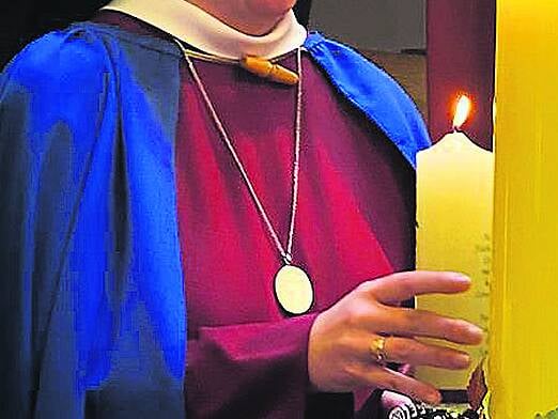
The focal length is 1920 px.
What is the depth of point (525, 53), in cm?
131.3
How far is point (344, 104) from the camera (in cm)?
209.5
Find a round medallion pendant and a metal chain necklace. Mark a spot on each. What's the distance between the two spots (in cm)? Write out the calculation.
Round medallion pendant: at (294, 290), depth ≈ 191.3 cm
Metal chain necklace: at (288, 273), depth ≈ 192.3 cm
Offset across the image ≈ 1.8 cm
Depth offset = 192.3 − 191.3 = 1.0 cm
Total distance = √(offset across the image² + depth offset²) = √(1.8² + 1.0²) = 2.1 cm
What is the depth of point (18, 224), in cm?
182.5
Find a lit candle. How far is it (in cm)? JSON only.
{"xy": [456, 231], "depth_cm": 143.8}
